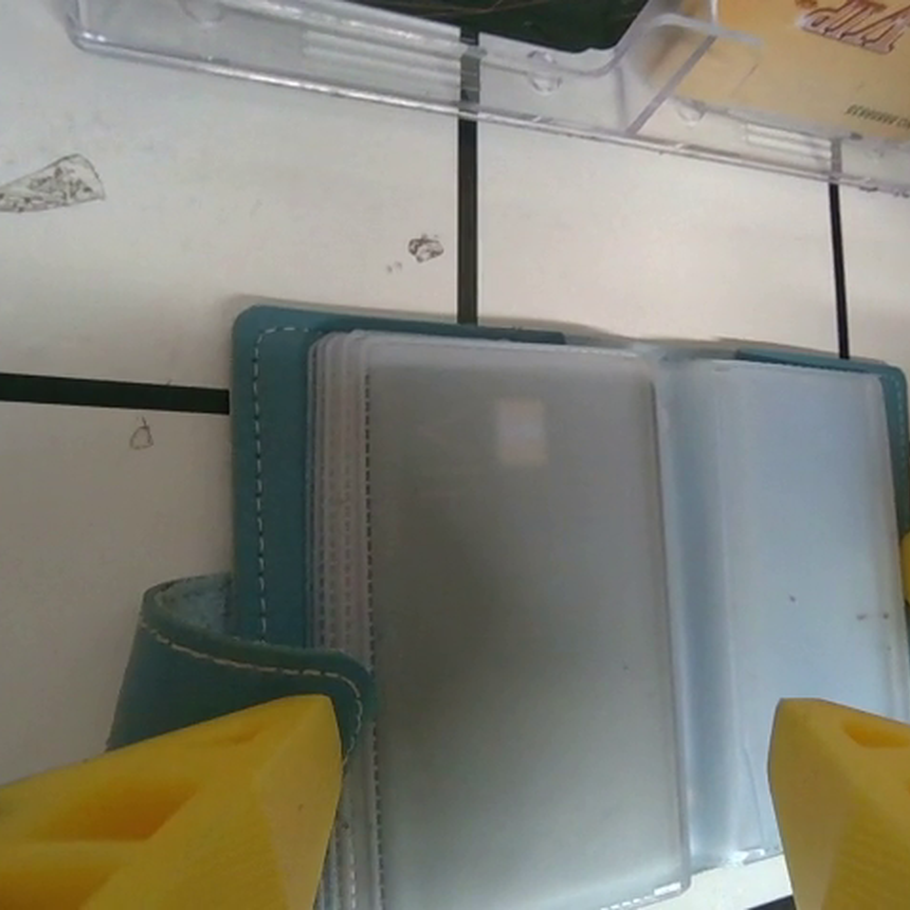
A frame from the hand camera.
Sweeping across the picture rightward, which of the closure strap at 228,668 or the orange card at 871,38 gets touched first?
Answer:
The closure strap.
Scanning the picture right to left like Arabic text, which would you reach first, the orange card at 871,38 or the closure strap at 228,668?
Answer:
The orange card.
